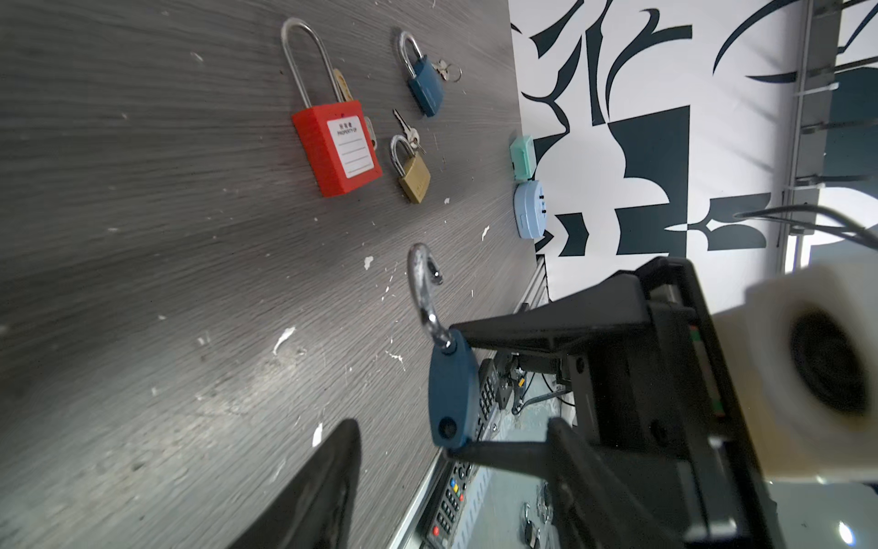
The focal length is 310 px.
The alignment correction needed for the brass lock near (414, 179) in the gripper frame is 2.7 cm left and 3.0 cm up.
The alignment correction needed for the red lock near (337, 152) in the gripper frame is 6.2 cm left and 6.2 cm up.
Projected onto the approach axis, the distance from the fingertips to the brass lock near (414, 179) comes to 20.5 cm.
